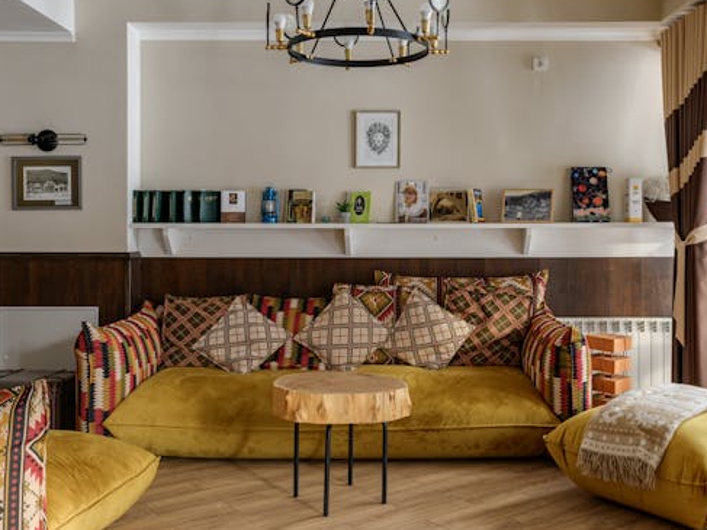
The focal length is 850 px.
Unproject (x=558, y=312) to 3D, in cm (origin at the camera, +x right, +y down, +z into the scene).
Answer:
(135, 31, 562)

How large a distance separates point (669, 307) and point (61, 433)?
12.7ft

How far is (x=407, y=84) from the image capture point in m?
5.63

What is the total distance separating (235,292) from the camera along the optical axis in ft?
18.6

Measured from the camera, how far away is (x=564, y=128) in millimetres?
5640

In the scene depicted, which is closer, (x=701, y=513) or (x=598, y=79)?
(x=701, y=513)

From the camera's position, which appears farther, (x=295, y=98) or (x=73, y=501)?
(x=295, y=98)

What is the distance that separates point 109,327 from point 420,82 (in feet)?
8.35

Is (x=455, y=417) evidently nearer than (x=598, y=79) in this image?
Yes

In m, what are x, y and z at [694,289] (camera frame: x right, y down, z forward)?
(1.98, 0.14, 4.94)

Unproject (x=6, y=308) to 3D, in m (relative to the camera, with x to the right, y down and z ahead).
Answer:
(-2.22, 0.28, 5.47)

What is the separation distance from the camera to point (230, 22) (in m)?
5.31

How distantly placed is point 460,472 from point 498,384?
58cm

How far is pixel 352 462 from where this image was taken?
4.22 meters

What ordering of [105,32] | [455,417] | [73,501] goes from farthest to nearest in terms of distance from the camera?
[105,32] > [455,417] > [73,501]

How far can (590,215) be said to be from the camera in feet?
18.3

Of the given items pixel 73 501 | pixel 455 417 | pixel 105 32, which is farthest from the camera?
pixel 105 32

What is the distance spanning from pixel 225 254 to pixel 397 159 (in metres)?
1.30

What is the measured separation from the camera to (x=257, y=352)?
514 cm

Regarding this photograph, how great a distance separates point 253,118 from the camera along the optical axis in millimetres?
5635

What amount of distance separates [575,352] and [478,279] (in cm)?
113

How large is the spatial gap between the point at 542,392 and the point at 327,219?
183cm

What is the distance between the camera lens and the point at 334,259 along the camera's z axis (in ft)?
18.5
